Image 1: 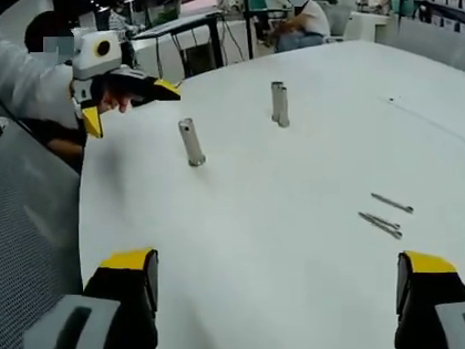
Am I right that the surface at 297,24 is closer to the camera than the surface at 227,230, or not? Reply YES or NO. NO
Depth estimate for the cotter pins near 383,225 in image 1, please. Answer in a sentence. Its depth is about 19.1 cm.
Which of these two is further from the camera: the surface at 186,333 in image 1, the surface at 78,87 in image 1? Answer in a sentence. The more distant is the surface at 78,87 in image 1.
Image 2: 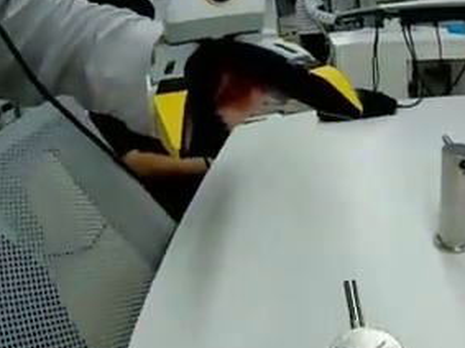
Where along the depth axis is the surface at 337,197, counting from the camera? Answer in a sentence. I'd estimate 26.6 cm.
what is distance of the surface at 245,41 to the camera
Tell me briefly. Around 25.9 cm.
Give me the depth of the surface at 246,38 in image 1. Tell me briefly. 192.8 cm from the camera.
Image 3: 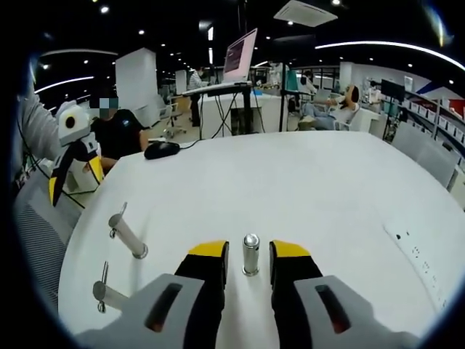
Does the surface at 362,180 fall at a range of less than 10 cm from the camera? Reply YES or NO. NO
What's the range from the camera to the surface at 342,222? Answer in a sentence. That's 18.6 cm.
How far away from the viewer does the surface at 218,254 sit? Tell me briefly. 8.9 cm.
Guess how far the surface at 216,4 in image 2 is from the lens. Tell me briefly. Looks like 24.0 cm.
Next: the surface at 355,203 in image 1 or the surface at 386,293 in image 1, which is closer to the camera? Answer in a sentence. The surface at 386,293 in image 1 is closest.
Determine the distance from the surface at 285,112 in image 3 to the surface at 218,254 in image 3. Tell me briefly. Best guess: 205.4 cm.
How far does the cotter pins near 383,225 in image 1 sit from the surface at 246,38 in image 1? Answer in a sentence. The distance is about 218.3 cm.
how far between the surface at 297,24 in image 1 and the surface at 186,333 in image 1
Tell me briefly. About 237.5 cm, straight-line.
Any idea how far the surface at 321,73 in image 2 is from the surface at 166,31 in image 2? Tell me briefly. Close to 12.0 cm.
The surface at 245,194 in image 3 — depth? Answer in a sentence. The depth is 25.2 cm.
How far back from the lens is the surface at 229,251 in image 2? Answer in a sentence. The camera is 24.4 cm from the surface at 229,251 in image 2.
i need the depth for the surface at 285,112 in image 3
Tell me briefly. Looks like 185.1 cm.
